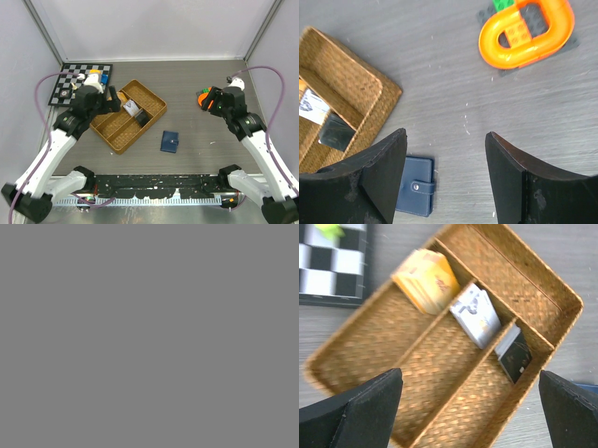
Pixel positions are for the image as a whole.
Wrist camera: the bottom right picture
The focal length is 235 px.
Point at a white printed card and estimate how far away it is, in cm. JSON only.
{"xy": [477, 315], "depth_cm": 35.0}
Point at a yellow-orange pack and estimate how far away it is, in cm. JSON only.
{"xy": [428, 280], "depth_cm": 33.2}
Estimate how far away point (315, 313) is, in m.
0.34
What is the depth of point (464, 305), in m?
0.34
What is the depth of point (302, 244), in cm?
33.5
